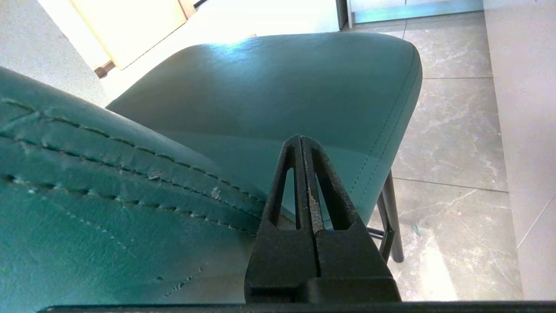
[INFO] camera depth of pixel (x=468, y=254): 69.9 cm
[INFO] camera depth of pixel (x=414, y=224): 79.2 cm
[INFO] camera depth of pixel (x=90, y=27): 208.9 cm
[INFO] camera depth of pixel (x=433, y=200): 82.7 cm
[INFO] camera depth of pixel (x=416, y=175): 90.4 cm
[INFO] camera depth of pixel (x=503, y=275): 64.8 cm
